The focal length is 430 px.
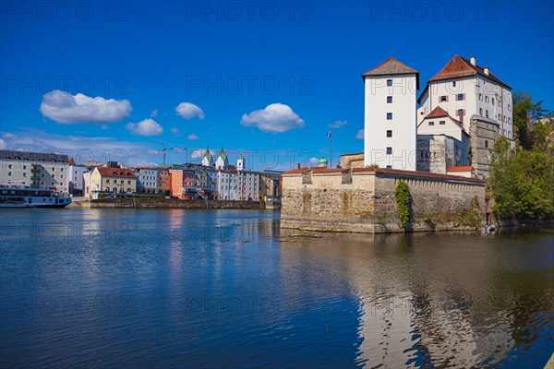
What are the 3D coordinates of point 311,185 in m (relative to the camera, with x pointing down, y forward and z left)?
(0.12, 38.97, -3.10)

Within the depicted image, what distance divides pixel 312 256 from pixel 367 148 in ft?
78.0

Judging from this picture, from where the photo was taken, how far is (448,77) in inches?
2334

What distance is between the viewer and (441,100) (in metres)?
59.8

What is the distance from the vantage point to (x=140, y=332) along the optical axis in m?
10.4

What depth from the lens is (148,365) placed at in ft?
27.8

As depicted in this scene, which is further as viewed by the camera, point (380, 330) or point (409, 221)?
point (409, 221)

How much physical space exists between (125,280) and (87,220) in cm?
3815

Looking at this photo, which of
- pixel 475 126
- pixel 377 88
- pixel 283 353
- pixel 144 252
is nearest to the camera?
pixel 283 353

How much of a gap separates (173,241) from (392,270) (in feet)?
57.0

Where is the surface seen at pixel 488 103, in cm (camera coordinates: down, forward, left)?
(-1108, 5962, -2905)

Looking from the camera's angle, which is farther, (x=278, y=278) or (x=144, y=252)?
(x=144, y=252)

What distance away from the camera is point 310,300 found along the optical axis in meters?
13.5

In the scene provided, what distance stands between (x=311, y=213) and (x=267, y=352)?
2976 cm

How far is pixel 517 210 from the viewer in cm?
4662

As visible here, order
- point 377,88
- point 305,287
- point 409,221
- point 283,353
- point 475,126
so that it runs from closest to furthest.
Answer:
point 283,353
point 305,287
point 409,221
point 377,88
point 475,126

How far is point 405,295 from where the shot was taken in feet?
46.3

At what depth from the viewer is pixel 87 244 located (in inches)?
1084

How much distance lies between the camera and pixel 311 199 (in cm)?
3891

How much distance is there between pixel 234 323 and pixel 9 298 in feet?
25.0

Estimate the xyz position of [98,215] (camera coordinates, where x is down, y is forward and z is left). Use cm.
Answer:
(451, 6334, 2602)

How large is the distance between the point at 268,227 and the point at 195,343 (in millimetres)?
34726

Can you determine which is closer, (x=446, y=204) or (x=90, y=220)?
(x=446, y=204)
